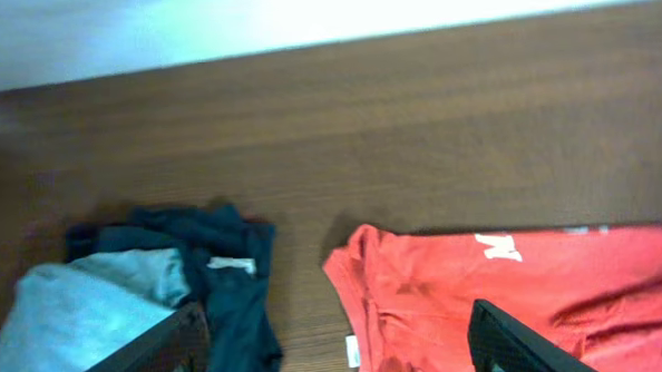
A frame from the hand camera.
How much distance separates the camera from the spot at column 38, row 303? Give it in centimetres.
Roughly 35.7 centimetres from the viewpoint.
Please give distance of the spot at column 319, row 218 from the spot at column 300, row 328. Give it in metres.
roughly 0.131 metres
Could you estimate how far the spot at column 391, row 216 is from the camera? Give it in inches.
Roughly 17.6 inches from the viewpoint.
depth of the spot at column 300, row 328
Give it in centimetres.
The spot at column 300, row 328 sits about 41.9 centimetres away.
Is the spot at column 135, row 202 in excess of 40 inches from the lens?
No
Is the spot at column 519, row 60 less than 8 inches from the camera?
No
